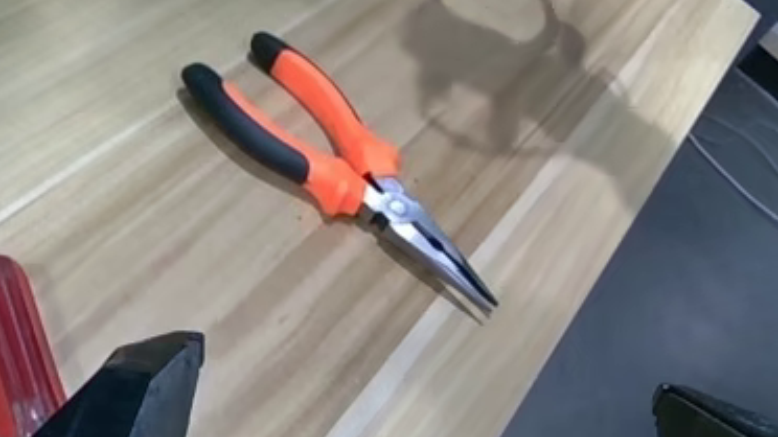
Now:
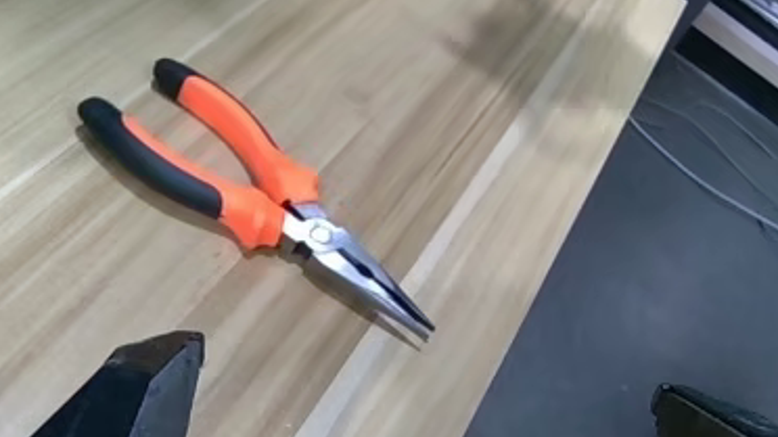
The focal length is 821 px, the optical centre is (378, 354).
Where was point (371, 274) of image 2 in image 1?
[441, 248]
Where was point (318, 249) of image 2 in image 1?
[394, 220]
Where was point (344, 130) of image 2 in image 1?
[423, 113]
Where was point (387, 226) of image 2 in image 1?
[459, 205]
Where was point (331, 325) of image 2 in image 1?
[401, 292]
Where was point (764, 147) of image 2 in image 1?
out of view
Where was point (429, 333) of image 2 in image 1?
[492, 308]
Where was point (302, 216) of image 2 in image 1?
[381, 188]
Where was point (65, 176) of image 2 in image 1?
[166, 134]
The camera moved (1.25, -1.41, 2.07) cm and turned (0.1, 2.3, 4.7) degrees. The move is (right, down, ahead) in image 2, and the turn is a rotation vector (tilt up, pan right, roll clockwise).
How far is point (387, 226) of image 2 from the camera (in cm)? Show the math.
Match in image 1: (459, 205)
Lens distortion: small
With the camera's turn undone = (459, 205) rotated by (-0.1, -2.3, -4.7) degrees = (413, 202)
Parallax in x = 413 - 387 = 26 px
Pixels from centre = 413 - 378 = 35 px
Depth = (focal length * move right - pixels from centre * move ahead) / parallax = (821 * 1.25 - 35 * 2.07) / 26 = (1026.25 - 72.45) / 26 = 953.8 / 26 = 36.7 cm
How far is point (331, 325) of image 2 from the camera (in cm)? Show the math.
Match in image 1: (401, 292)
Lens distortion: small
With the camera's turn undone = (401, 292) rotated by (-0.1, -2.3, -4.7) degrees = (363, 293)
Parallax in x = 363 - 331 = 32 px
Pixels from centre = 363 - 378 = -15 px
Depth = (focal length * move right - pixels from centre * move ahead) / parallax = (821 * 1.25 - (-15) * 2.07) / 32 = (1026.25 - (-31.05)) / 32 = 1057.3 / 32 = 33.0 cm
